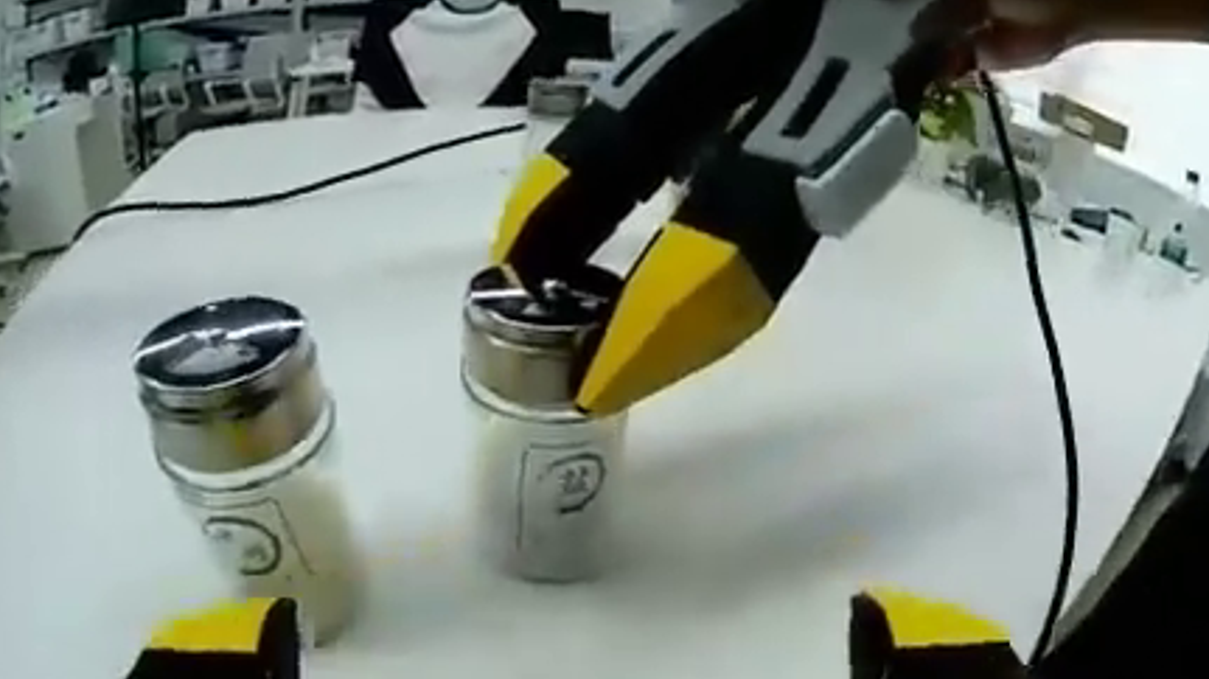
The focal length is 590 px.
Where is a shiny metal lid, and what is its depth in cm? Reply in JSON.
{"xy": [525, 338], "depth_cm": 13.4}
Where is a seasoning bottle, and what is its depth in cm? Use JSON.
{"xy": [545, 455], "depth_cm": 14.6}
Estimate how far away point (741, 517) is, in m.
0.202
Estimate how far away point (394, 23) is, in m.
1.139
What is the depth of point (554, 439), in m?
0.144
